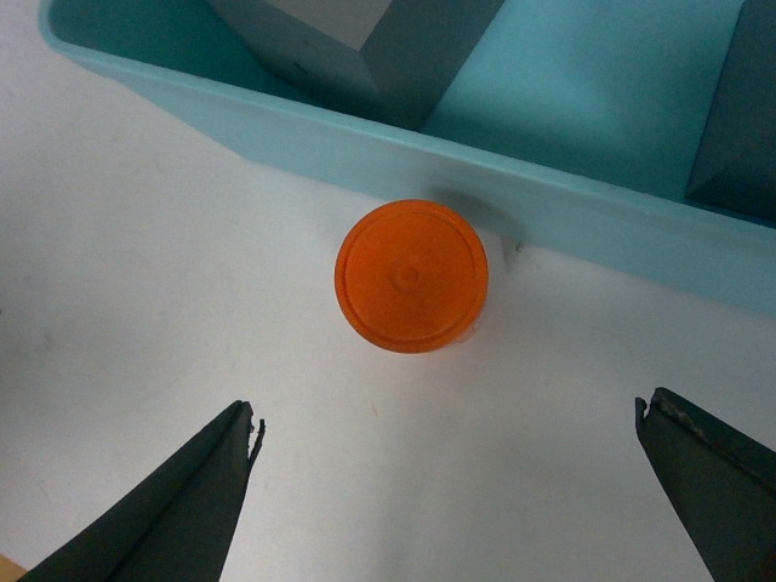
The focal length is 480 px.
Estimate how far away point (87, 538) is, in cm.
6.4
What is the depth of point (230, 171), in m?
0.244
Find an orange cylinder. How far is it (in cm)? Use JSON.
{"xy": [410, 275], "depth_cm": 14.1}
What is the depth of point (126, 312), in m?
0.245
